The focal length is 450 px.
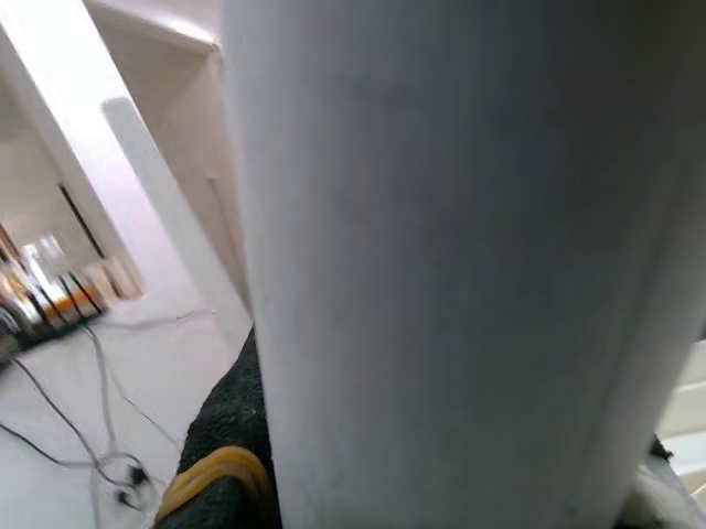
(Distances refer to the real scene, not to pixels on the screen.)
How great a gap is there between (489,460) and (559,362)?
0.051 feet

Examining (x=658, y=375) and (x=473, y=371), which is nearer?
(x=473, y=371)

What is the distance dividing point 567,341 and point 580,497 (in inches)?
1.22

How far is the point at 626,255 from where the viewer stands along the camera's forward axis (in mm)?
46

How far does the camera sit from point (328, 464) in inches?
2.45

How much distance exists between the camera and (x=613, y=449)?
0.204 feet

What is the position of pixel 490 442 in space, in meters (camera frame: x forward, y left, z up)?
(0.053, -0.017, -0.021)

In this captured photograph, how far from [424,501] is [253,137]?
5.3 centimetres

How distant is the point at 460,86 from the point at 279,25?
4.3 cm

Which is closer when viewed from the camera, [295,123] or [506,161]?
[506,161]

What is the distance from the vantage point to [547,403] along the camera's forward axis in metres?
0.05

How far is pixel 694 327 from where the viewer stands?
0.07 meters

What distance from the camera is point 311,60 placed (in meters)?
0.07

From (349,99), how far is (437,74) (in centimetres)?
1.3

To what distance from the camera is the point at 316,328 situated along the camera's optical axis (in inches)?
2.24

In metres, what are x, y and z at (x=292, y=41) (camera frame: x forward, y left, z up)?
(0.072, 0.009, 0.035)

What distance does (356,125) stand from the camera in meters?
0.07

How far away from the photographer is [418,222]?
0.151 feet

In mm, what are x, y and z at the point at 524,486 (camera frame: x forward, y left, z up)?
(58, -22, -29)

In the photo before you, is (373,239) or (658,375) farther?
(658,375)

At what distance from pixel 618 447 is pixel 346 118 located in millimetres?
60
